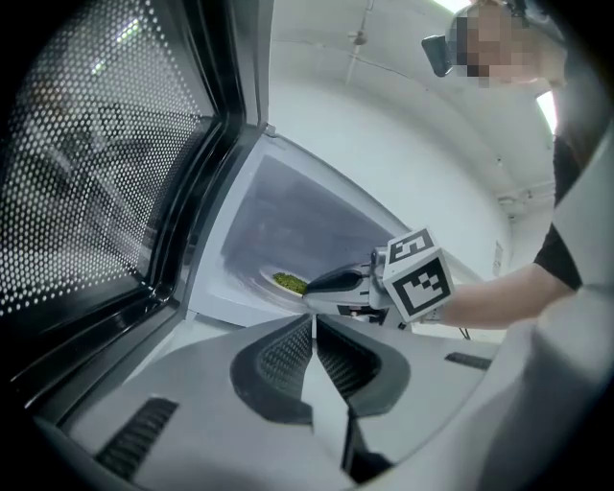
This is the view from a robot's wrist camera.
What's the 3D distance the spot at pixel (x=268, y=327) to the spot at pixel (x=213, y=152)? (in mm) Roughly 130 mm
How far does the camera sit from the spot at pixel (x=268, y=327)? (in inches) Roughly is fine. Roughly 3 in
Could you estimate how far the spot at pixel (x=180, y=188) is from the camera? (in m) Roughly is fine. Roughly 0.08 m
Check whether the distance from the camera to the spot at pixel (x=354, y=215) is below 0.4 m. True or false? True
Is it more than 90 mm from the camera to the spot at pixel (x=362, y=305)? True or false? True
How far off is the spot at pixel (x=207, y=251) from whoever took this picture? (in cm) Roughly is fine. Roughly 14 cm
